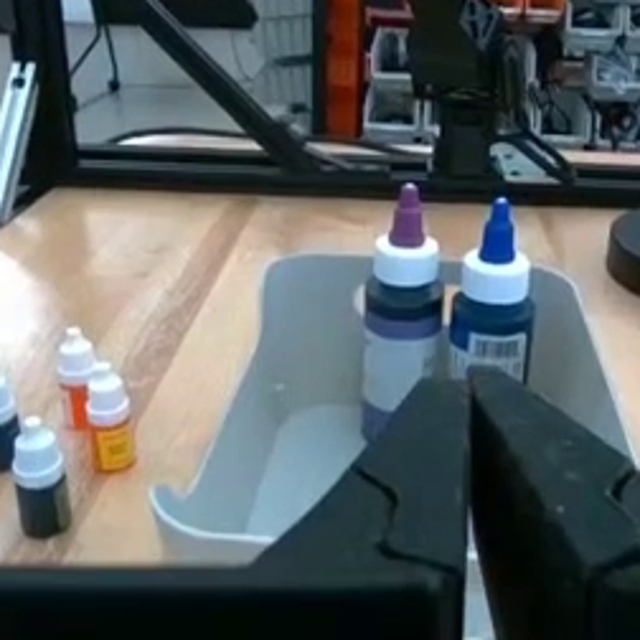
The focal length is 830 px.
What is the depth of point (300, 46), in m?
2.599
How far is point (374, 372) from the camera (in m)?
0.354
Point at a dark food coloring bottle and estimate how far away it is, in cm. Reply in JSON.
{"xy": [39, 458], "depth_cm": 31.2}
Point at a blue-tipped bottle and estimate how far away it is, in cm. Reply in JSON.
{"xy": [491, 323], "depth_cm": 33.3}
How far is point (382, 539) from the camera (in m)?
0.062
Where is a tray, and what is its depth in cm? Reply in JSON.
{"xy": [288, 443], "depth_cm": 37.4}
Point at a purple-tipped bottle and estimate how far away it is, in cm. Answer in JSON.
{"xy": [400, 288], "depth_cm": 34.1}
